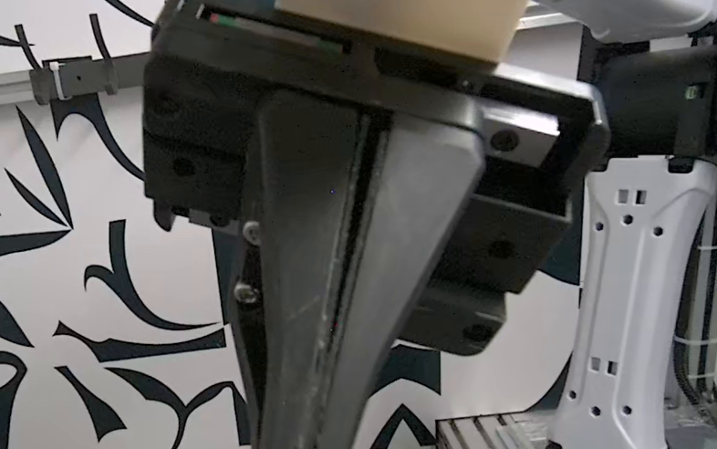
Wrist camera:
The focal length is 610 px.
depth from camera for the point at 591,161
[cm] Roughly is fine. -> Roughly 15cm
Which is closer to where the photo was taken from, the point at 97,138 or the point at 491,144? -> The point at 491,144
What's the z-distance of the point at 138,294 from the camera, in cm? Roughly is fine. -> Roughly 70cm
How far does the camera sit from the point at 618,75, in cm? Roughly is fine. -> Roughly 43cm
What distance separates the point at 634,265 from the camera, in cm? Roughly is fine. -> Roughly 43cm
